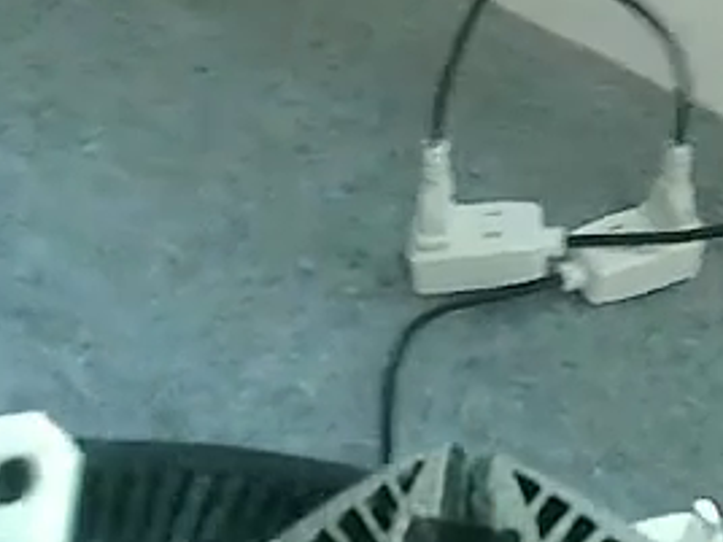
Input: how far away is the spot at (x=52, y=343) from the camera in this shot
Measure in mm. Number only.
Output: 480
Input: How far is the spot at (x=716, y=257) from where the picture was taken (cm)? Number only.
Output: 51.9
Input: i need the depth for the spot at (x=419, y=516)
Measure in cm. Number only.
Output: 11.5
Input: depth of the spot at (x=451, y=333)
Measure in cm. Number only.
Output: 47.8
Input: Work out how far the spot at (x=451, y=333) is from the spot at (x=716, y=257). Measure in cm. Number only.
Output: 13.0
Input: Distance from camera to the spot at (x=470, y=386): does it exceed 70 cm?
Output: no
